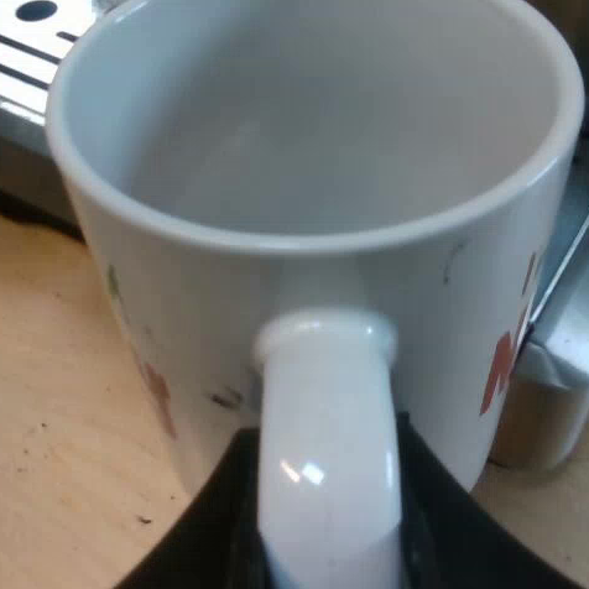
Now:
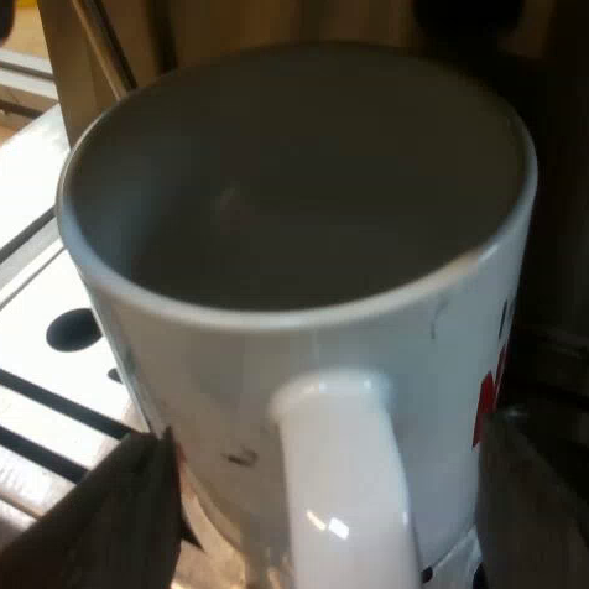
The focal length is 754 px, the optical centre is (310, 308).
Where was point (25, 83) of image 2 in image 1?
out of view
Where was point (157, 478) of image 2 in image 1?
on the gripper
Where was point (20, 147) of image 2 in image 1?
out of view
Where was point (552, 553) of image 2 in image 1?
on the gripper
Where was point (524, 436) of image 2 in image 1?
on the gripper
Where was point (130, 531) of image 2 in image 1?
on the gripper
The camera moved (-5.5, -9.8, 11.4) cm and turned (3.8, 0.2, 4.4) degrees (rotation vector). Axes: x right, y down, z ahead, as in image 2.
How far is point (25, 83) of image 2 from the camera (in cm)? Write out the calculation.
Match in image 1: out of view, so can't triangulate
Estimated depth ≈ 42.8 cm
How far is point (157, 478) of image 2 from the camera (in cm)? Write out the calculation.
Match in image 1: it moves with the camera, so can't triangulate
Estimated depth ≈ 10.9 cm
